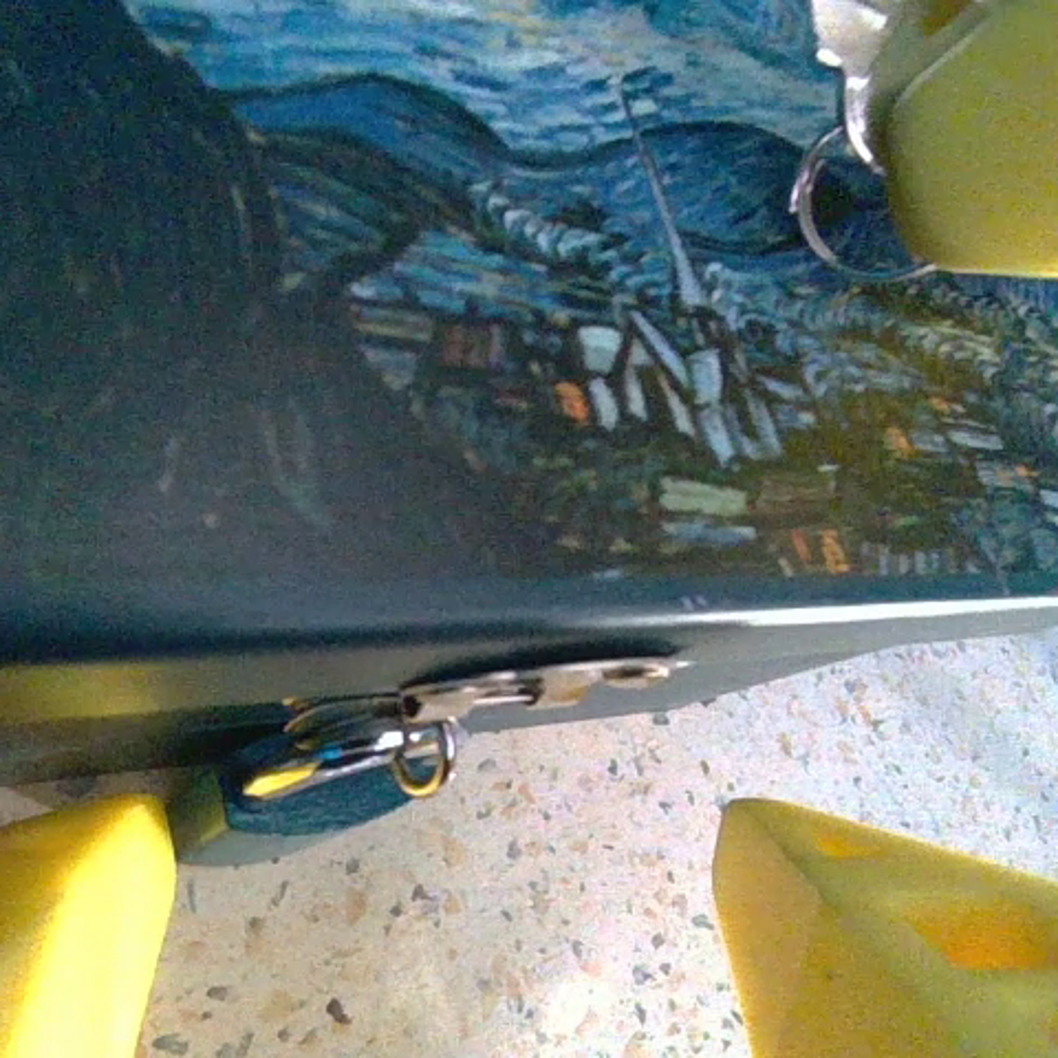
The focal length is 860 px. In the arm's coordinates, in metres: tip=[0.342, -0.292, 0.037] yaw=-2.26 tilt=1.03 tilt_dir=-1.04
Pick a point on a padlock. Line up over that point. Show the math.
Padlock: at (309, 774)
Going straight down, the gripper lands at: (349, 861)
Error right in the image ≈ -0.021 m
Error up in the image ≈ 0.003 m
Image right, in the arm's axes = (cos(yaw), sin(yaw)) = (cos(-2.26), sin(-2.26)) = (-0.636, -0.772)
Image up, in the arm's axes = (-sin(yaw), cos(yaw)) = (0.772, -0.636)
Move = error right * image right + error up * image up = -0.021 * (-0.636, -0.772) + 0.003 * (0.772, -0.636) = (0.016, 0.014) m
New position = tip + move = (0.342, -0.292) + (0.016, 0.014) = (0.358, -0.278) m
Length of the move = sqrt(0.016^2 + 0.014^2) = 0.021 m
Lined up before the move (within 0.02 m)? 0.021 >= 0.02, so no
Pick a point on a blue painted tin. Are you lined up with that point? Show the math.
Blue painted tin: at (386, 331)
Going straight down, the gripper lands at: (349, 861)
Error right in the image ≈ -0.032 m (as if seen from straight overhead; perspective puts the point's pixel right of the landing spot)
Error up in the image ≈ 0.022 m
Image right, in the arm's axes = (cos(yaw), sin(yaw)) = (cos(-2.26), sin(-2.26)) = (-0.636, -0.772)
Image up, in the arm's axes = (-sin(yaw), cos(yaw)) = (0.772, -0.636)
Move = error right * image right + error up * image up = -0.032 * (-0.636, -0.772) + 0.022 * (0.772, -0.636) = (0.037, 0.011) m
New position = tip + move = (0.342, -0.292) + (0.037, 0.011) = (0.379, -0.281) m
Length of the move = sqrt(0.037^2 + 0.011^2) = 0.039 m
Lined up (within 0.02 m)? 0.039 >= 0.02, so no
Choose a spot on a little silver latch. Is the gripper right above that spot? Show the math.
Little silver latch: at (554, 682)
Going straight down, the gripper lands at: (349, 861)
Error right in the image ≈ -0.014 m (as if seen from straight overhead; perspective puts the point's pixel right of the landing spot)
Error up in the image ≈ 0.006 m
Image right, in the arm's axes = (cos(yaw), sin(yaw)) = (cos(-2.26), sin(-2.26)) = (-0.636, -0.772)
Image up, in the arm's axes = (-sin(yaw), cos(yaw)) = (0.772, -0.636)
Move = error right * image right + error up * image up = -0.014 * (-0.636, -0.772) + 0.006 * (0.772, -0.636) = (0.014, 0.007) m
New position = tip + move = (0.342, -0.292) + (0.014, 0.007) = (0.356, -0.285) m
Length of the move = sqrt(0.014^2 + 0.007^2) = 0.016 m
Lined up (within 0.02 m)? 0.016 < 0.02, so yes
